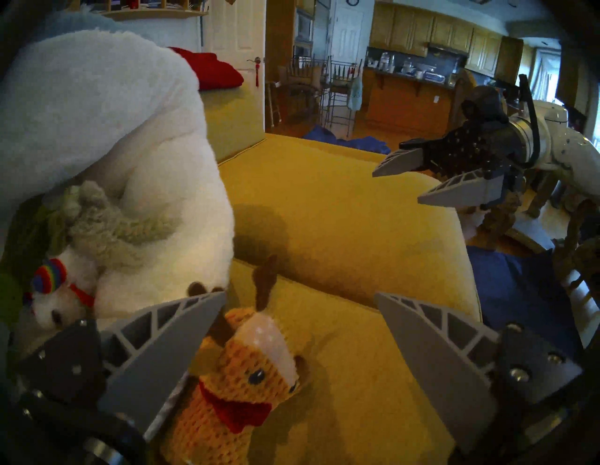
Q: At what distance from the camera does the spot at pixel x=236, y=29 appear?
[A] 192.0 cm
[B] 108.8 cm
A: [A] 192.0 cm
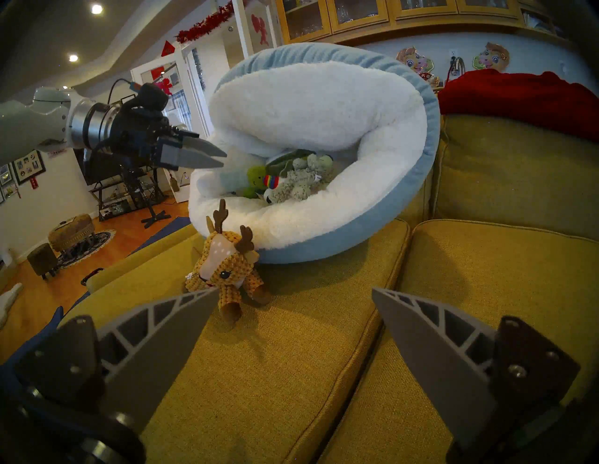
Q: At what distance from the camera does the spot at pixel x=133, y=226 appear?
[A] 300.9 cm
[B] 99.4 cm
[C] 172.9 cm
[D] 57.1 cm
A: [A] 300.9 cm
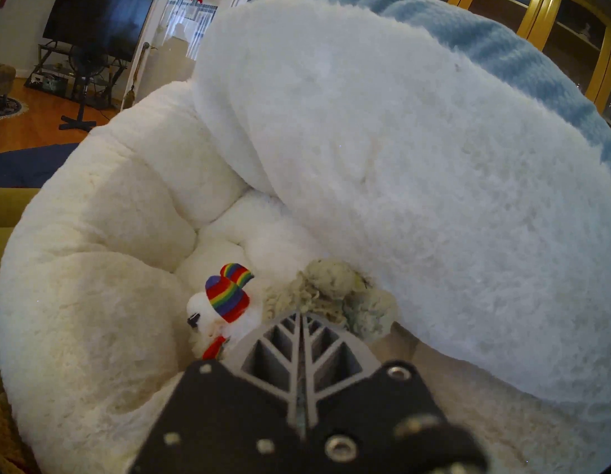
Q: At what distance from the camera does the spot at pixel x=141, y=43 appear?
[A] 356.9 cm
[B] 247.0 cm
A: [B] 247.0 cm
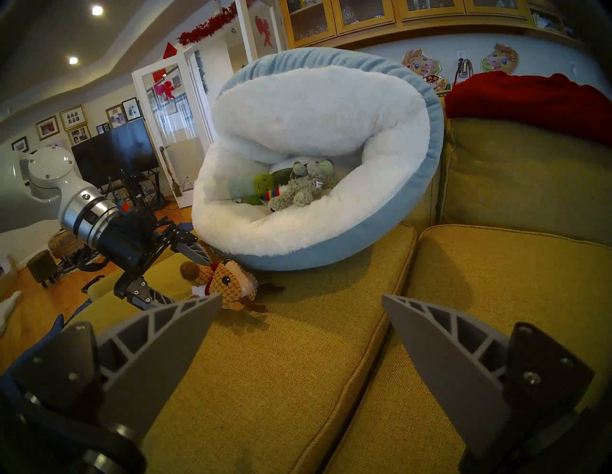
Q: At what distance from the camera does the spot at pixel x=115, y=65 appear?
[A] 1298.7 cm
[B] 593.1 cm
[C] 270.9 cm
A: [C] 270.9 cm
